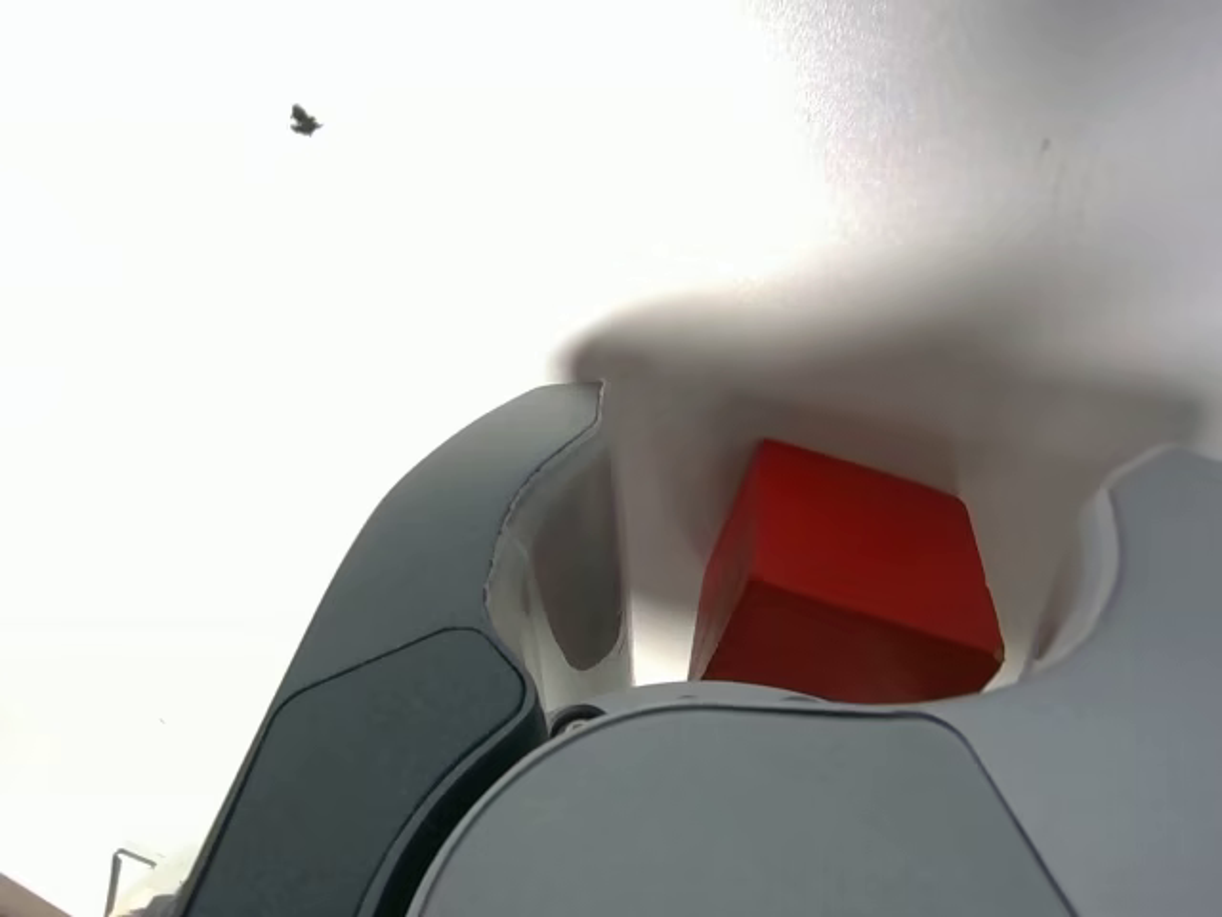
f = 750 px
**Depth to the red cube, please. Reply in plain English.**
The camera is 11.6cm from the red cube.

